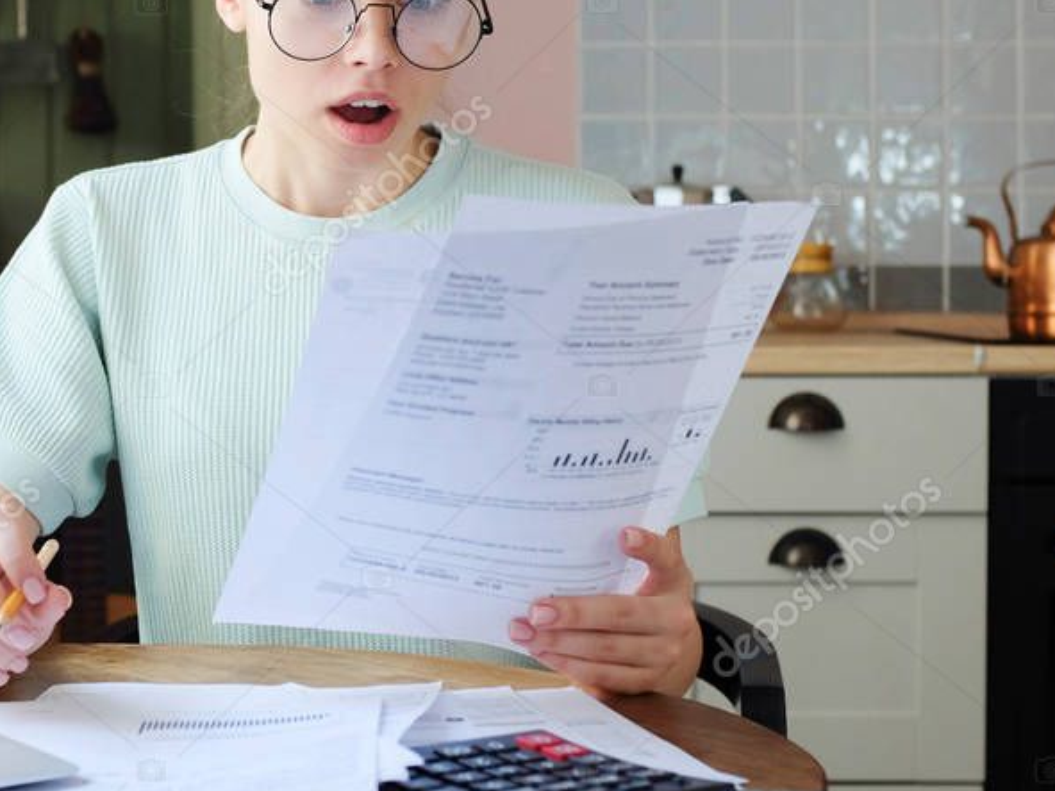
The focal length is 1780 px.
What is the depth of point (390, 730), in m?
0.898
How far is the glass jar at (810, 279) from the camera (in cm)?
289.6
